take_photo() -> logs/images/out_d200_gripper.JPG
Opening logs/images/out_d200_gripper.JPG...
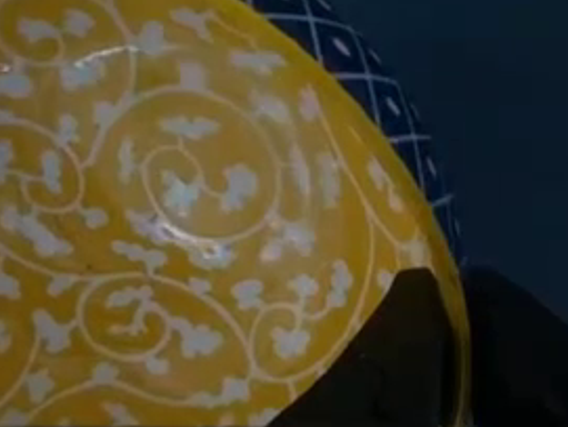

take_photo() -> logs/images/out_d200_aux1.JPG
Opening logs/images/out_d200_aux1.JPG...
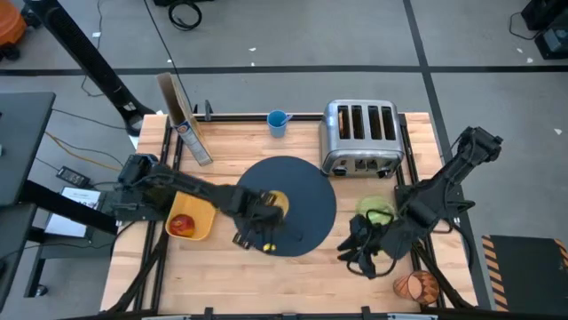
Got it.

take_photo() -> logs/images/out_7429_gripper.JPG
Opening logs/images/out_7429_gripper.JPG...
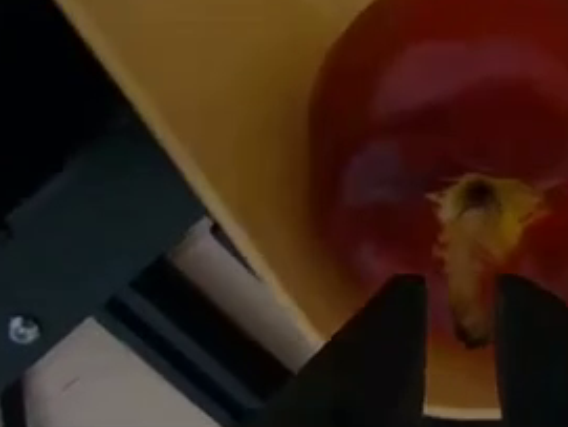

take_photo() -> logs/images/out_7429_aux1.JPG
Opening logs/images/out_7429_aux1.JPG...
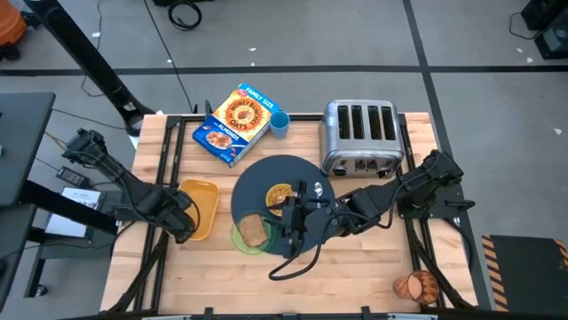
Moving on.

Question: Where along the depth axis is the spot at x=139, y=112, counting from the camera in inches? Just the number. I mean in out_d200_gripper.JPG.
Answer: 5.5

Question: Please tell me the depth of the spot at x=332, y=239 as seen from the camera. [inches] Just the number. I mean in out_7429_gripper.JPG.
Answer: 5.2

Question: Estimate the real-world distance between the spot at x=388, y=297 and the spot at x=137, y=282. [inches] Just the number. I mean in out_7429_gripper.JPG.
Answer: 6.1

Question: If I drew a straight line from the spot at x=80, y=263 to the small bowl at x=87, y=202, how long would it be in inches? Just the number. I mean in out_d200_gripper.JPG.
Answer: 0.5

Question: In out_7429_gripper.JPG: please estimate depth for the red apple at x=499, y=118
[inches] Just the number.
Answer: 4.2

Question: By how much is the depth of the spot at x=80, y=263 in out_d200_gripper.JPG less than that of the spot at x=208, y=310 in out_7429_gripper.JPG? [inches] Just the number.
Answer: 3.5

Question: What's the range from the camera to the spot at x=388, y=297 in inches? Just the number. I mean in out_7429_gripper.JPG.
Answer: 3.6

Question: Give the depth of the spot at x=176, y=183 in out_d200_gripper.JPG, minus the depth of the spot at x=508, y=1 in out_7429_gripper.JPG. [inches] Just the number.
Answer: 1.6

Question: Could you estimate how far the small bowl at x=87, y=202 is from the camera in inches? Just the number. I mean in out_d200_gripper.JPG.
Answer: 5.9

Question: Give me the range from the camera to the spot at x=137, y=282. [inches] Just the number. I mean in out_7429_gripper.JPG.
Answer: 9.2

